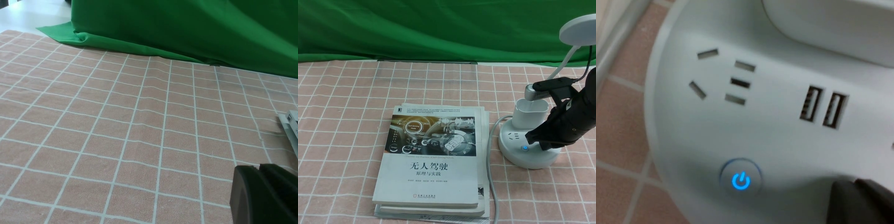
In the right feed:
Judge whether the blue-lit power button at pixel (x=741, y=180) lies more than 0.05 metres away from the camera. Yep.
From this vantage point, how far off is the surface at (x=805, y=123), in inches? 4.9
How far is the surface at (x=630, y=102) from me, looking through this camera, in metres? 0.153
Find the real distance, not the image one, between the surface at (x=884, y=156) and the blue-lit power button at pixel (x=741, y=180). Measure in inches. 2.1
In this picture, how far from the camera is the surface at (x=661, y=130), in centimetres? 12.6
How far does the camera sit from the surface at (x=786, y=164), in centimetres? 12.4
